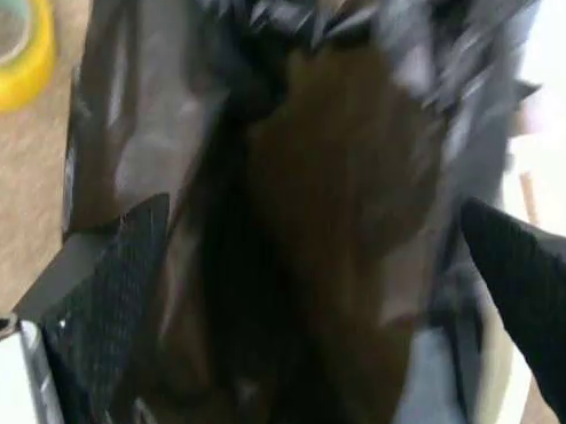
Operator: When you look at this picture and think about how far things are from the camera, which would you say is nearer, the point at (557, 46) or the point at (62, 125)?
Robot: The point at (62, 125).
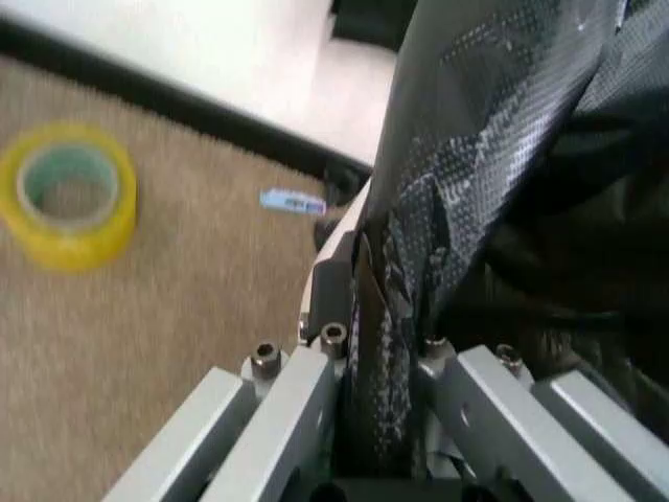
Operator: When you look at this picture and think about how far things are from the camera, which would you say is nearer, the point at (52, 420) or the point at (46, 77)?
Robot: The point at (52, 420).
